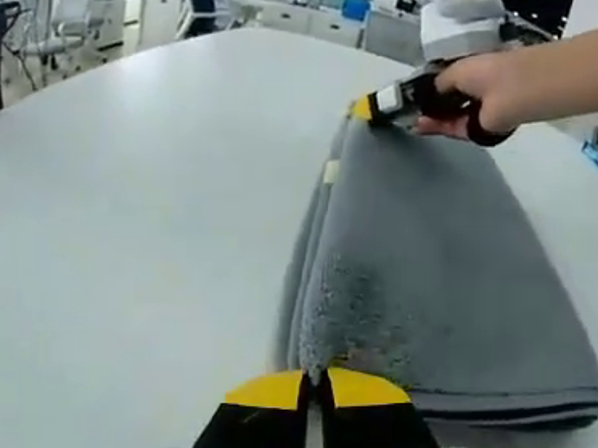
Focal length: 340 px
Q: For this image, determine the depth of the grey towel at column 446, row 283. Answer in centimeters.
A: 15.9 cm
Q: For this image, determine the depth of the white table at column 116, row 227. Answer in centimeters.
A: 17.9 cm
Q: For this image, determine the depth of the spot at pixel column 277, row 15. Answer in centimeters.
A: 240.4 cm
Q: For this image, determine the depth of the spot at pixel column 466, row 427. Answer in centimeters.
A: 11.6 cm
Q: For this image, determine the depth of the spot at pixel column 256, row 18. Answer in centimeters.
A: 248.5 cm
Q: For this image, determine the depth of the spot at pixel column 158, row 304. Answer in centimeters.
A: 14.7 cm
